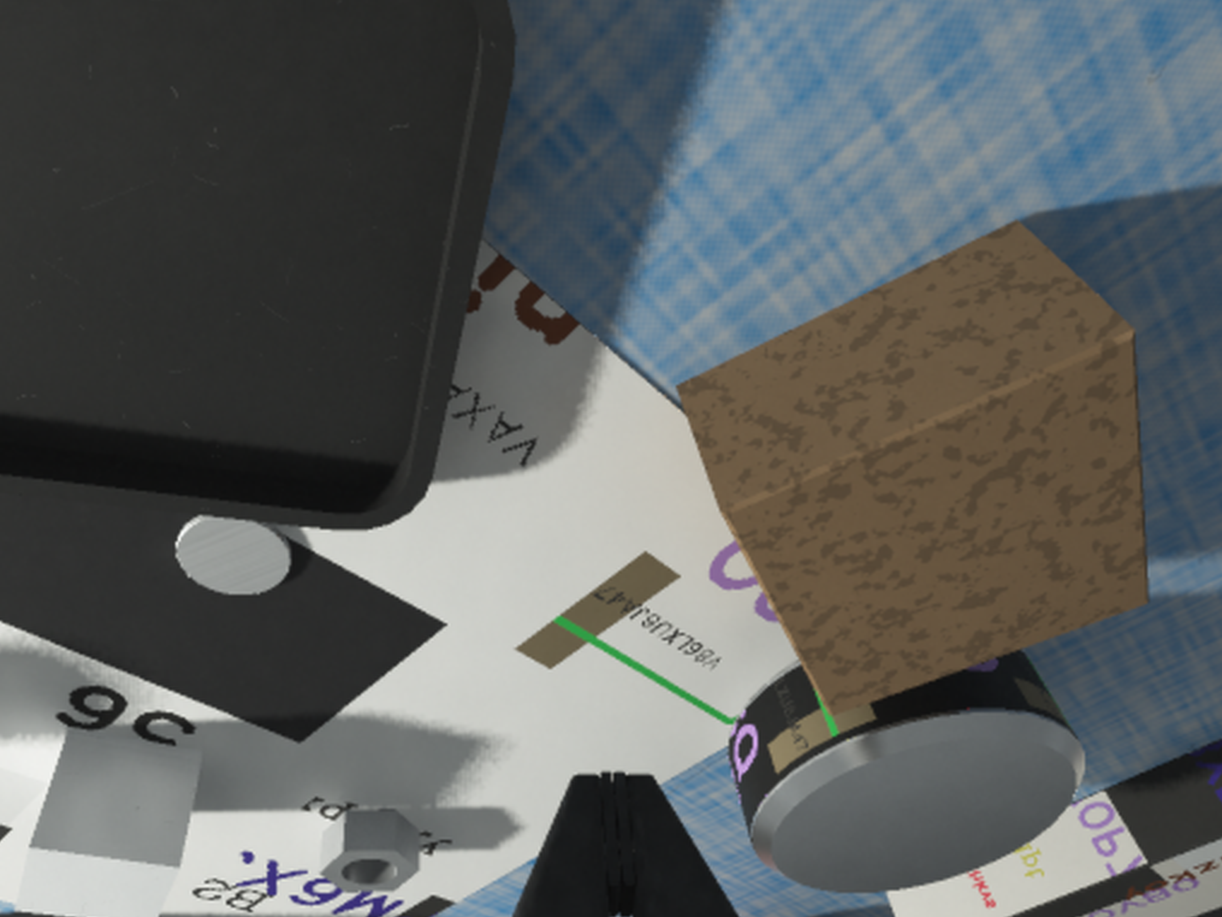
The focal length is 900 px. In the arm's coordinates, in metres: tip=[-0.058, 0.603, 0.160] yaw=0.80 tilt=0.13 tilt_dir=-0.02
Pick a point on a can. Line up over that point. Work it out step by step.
Can: pixel (903, 776)
Spot straight below the gripper: (551, 433)
Gap right in the image ≈ 0.082 m
Gap up in the image ≈ -0.080 m
Image right, in the arm's axes = (cos(yaw), sin(yaw)) = (cos(0.80), sin(0.80)) = (0.697, 0.717)
Image up, in the arm's axes = (-sin(yaw), cos(yaw)) = (-0.717, 0.697)
Move = gap right · image right + gap up · image up = 0.082 · (0.697, 0.717) + (-0.080) · (-0.717, 0.697) = (0.115, 0.003) m
Target = tip + move = (-0.058, 0.603) + (0.115, 0.003) = (0.057, 0.606) m
Distance to move = √(0.115² + 0.003²) = 0.115 m
Lined up before the move (within 0.02 m)? 0.115 ≥ 0.02, so no
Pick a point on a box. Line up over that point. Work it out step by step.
Box: pixel (934, 468)
Spot straight below the gripper: (551, 433)
Gap right in the image ≈ 0.057 m
Gap up in the image ≈ 0.018 m, after correcting for the viewing angle (in raw pixels, the point is below the landing spot)
Image right, in the arm's axes = (cos(yaw), sin(yaw)) = (cos(0.80), sin(0.80)) = (0.697, 0.717)
Image up, in the arm's axes = (-sin(yaw), cos(yaw)) = (-0.717, 0.697)
Move = gap right · image right + gap up · image up = 0.057 · (0.697, 0.717) + 0.018 · (-0.717, 0.697) = (0.027, 0.053) m
Target = tip + move = (-0.058, 0.603) + (0.027, 0.053) = (-0.031, 0.656) m
Distance to move = √(0.027² + 0.053²) = 0.059 m
Lined up before the move (within 0.02 m)? 0.059 ≥ 0.02, so no
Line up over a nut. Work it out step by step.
Nut: pixel (369, 841)
Spot straight below the gripper: (551, 433)
Gap right in the image ≈ -0.053 m
Gap up in the image ≈ -0.134 m
Image right, in the arm's axes = (cos(yaw), sin(yaw)) = (cos(0.80), sin(0.80)) = (0.697, 0.717)
Image up, in the arm's axes = (-sin(yaw), cos(yaw)) = (-0.717, 0.697)
Move = gap right · image right + gap up · image up = -0.053 · (0.697, 0.717) + (-0.134) · (-0.717, 0.697) = (0.059, -0.131) m
Target = tip + move = (-0.058, 0.603) + (0.059, -0.131) = (0.001, 0.472) m
Distance to move = √(0.059² + (-0.131)²) = 0.144 m
Lined up before the move (within 0.02 m)? 0.144 ≥ 0.02, so no
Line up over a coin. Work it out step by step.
Coin: pixel (234, 554)
Spot straight below the gripper: (551, 433)
Gap right in the image ≈ -0.068 m
Gap up in the image ≈ -0.025 m
Image right, in the arm's axes = (cos(yaw), sin(yaw)) = (cos(0.80), sin(0.80)) = (0.697, 0.717)
Image up, in the arm's axes = (-sin(yaw), cos(yaw)) = (-0.717, 0.697)
Move = gap right · image right + gap up · image up = -0.068 · (0.697, 0.717) + (-0.025) · (-0.717, 0.697) = (-0.029, -0.066) m
Target = tip + move = (-0.058, 0.603) + (-0.029, -0.066) = (-0.087, 0.537) m
Distance to move = √((-0.029)² + (-0.066)²) = 0.072 m
Lined up before the move (within 0.02 m)? 0.072 ≥ 0.02, so no
